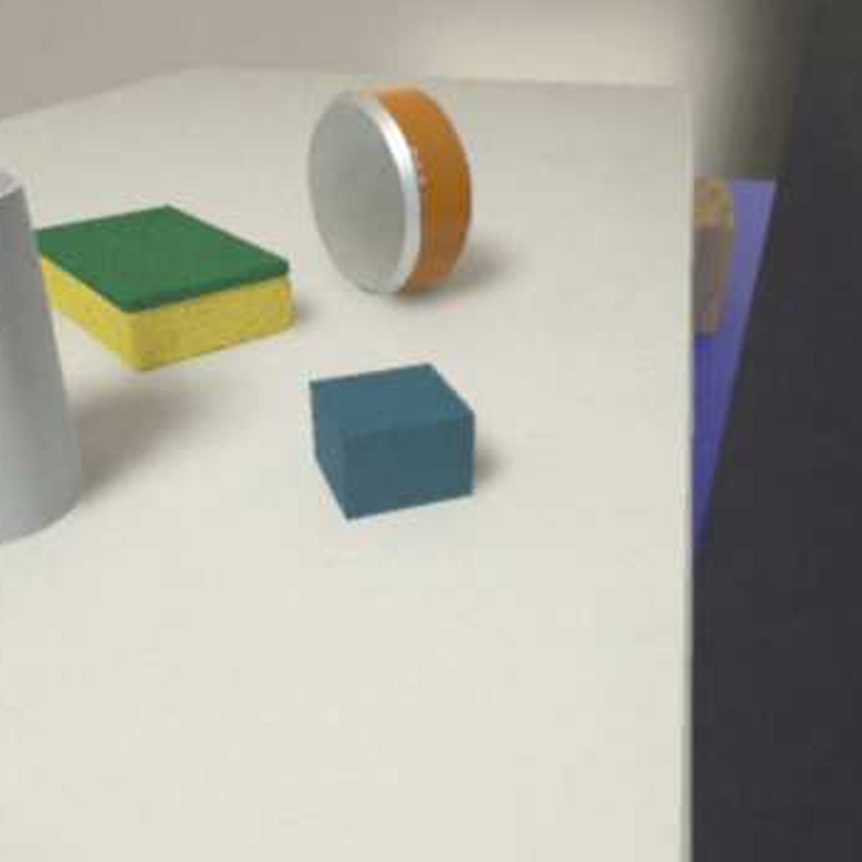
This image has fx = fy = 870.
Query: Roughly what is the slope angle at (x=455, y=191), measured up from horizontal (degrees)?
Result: 78
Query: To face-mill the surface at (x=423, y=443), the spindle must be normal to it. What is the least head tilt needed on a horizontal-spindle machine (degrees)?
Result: 0
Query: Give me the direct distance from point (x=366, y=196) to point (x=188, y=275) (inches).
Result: 3.4
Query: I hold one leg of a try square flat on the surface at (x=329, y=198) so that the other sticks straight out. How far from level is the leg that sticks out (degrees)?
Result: 0
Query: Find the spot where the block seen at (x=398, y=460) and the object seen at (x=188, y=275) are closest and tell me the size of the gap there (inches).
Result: 3.7
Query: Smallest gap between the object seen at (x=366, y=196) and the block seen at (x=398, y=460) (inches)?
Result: 4.1
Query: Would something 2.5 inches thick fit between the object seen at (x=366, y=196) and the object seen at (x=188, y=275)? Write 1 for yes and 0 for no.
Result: 0
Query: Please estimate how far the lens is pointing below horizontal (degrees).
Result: 29
